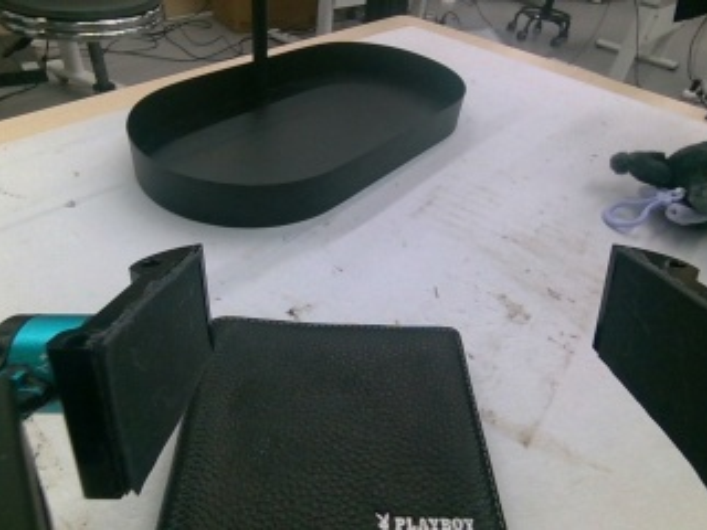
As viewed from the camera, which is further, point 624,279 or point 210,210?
point 210,210

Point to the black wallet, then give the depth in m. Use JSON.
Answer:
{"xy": [328, 425], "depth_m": 0.181}

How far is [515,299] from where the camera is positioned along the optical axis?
261 millimetres

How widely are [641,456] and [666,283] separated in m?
0.153

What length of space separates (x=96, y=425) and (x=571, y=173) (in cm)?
38.7

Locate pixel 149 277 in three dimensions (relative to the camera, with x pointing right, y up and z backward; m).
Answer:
(-0.036, -0.002, -0.084)

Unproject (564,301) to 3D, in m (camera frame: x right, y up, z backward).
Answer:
(0.117, -0.020, -0.264)

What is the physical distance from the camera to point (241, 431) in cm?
17.6

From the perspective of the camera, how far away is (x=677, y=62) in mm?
2677

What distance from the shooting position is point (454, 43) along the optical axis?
24.09 inches

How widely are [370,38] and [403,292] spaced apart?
0.448 metres

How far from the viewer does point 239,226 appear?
28.1 cm

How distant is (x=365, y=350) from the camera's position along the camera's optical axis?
209 millimetres

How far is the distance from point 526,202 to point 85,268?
280mm

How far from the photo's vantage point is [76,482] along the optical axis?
0.167 meters

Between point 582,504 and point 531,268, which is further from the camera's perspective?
point 531,268

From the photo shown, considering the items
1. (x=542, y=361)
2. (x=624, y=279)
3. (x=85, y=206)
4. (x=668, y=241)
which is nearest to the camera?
(x=624, y=279)

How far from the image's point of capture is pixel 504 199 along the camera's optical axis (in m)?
0.338
